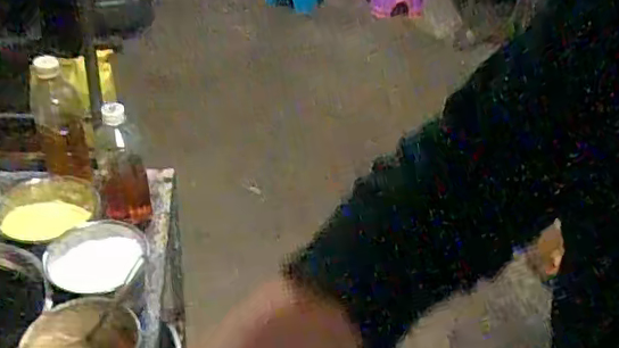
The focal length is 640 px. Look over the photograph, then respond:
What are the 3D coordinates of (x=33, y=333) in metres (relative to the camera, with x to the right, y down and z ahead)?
(-0.281, 0.163, 0.656)

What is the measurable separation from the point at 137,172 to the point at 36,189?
13.2 cm

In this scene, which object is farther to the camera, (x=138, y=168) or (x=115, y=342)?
(x=138, y=168)

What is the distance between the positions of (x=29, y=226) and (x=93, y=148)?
129mm

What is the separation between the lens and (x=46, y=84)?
31.03 inches

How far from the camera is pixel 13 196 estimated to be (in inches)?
32.44

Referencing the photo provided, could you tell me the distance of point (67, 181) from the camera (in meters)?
0.84

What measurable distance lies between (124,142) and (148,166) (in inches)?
2.37

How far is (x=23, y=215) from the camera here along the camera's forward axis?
82.8cm

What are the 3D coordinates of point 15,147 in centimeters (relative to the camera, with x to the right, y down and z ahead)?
(-39.1, -3.6, 85.7)

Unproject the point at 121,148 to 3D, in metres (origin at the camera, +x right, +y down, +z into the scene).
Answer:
(-0.249, -0.034, 0.852)

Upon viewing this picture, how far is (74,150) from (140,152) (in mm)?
86

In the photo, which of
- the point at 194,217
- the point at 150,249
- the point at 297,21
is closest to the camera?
the point at 297,21

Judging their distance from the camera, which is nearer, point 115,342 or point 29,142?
point 115,342

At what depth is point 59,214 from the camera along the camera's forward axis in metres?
0.84

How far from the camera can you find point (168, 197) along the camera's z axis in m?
0.93

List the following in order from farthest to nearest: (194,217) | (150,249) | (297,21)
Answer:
(194,217) → (150,249) → (297,21)

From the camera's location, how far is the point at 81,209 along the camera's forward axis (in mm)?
845

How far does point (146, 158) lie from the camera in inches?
34.86

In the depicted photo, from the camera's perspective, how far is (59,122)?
2.693ft

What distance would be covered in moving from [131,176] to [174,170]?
0.198 ft

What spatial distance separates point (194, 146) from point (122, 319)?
10.87 inches

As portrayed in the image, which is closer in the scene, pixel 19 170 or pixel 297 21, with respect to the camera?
pixel 297 21
